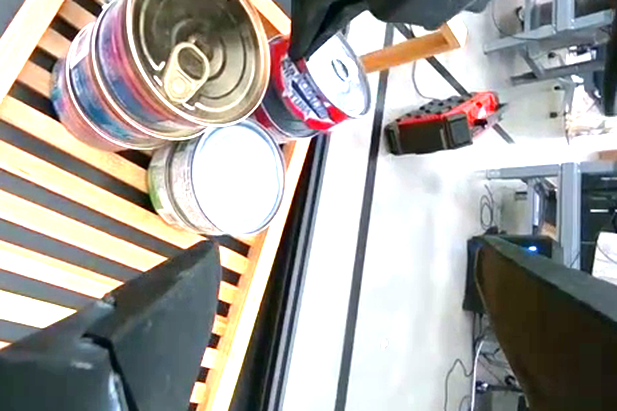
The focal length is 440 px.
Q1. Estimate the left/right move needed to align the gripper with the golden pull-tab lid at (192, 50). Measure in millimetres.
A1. Left 65 mm.

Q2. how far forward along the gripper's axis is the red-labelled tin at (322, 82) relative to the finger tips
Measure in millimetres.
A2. Approx. 233 mm.

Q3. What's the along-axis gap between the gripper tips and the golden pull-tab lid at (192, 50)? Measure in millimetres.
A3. Approx. 136 mm.

